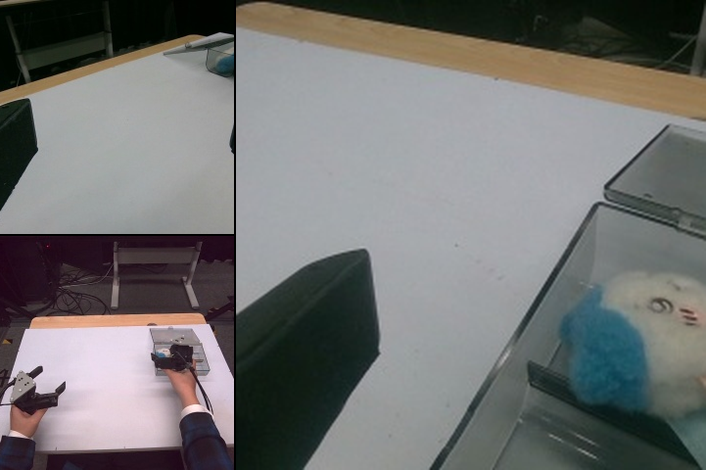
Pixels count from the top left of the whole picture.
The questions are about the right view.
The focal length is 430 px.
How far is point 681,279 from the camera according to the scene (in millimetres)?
133

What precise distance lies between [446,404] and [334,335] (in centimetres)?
9.2

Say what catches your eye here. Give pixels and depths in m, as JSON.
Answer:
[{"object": "plush toy", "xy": [659, 337], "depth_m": 0.110}, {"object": "box", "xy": [551, 294], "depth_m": 0.133}]

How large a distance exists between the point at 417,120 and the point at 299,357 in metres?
0.24

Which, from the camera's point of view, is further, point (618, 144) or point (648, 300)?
point (618, 144)

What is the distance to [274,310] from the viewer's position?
6.9cm

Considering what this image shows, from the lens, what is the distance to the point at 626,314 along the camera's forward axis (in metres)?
0.12

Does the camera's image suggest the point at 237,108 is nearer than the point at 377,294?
No

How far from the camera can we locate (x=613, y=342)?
11.6 cm

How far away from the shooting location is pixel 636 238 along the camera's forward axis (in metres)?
0.15

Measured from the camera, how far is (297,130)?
30.0 cm

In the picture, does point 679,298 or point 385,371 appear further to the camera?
point 385,371

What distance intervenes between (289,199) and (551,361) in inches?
6.89

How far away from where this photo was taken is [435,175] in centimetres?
24.7

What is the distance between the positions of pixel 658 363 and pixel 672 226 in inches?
2.13

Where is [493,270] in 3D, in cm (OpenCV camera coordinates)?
(1.1, 1.6, 19.3)

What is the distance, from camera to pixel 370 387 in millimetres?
164

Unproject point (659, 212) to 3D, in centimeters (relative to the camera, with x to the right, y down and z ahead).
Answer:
(6.7, -0.8, 14.3)
